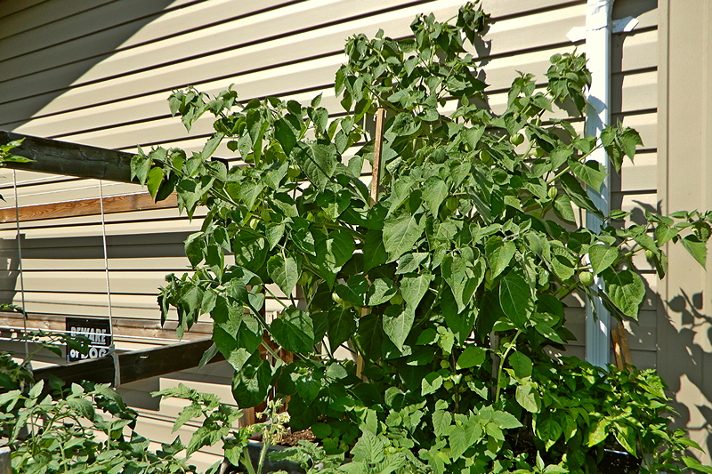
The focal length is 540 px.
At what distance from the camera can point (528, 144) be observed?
2068 mm

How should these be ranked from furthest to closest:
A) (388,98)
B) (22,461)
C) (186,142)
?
1. (186,142)
2. (388,98)
3. (22,461)

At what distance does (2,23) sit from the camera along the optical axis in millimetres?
3967

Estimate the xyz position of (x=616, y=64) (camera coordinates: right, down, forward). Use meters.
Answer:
(0.92, -0.61, 1.92)

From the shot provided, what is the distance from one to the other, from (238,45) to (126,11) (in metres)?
0.97

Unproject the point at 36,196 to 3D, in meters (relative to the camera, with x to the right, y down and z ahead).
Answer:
(-2.23, -0.29, 3.80)

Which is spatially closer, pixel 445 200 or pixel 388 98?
pixel 445 200

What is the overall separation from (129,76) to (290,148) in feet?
7.53

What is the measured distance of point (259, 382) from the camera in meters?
1.55

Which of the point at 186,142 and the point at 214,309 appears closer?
the point at 214,309

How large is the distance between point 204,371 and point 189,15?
78.0 inches

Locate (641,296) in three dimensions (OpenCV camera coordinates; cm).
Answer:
(74, 15, 141)

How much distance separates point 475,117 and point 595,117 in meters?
0.45

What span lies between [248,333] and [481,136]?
2.92ft

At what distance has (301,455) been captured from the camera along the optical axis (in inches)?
48.9

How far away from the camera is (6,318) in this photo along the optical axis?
4.11 m

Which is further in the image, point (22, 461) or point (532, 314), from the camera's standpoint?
point (532, 314)

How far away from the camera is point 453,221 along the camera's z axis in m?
1.42

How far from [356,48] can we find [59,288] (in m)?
2.82

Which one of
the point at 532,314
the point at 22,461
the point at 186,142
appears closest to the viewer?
the point at 22,461

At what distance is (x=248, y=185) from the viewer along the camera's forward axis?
1.60m

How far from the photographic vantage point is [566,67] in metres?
1.86

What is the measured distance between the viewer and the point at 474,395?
5.46ft
